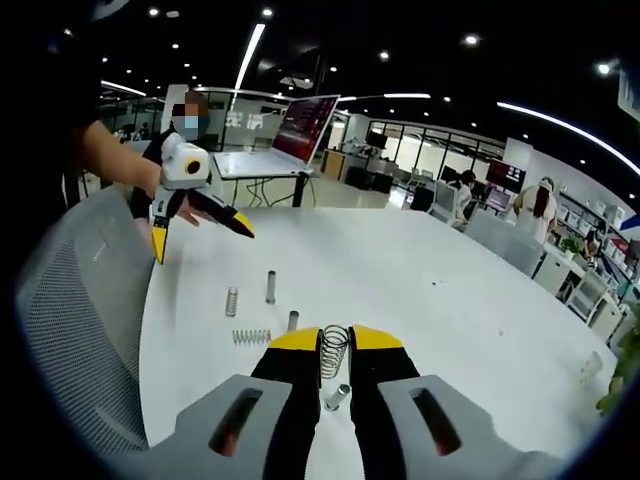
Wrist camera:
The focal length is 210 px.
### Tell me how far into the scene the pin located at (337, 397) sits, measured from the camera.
160 mm

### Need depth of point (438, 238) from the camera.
778 mm

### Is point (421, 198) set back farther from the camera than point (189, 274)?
yes

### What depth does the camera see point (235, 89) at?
4348 mm

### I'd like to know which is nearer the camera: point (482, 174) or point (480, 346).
point (480, 346)

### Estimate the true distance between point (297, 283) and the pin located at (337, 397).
237 mm

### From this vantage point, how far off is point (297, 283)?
378 mm

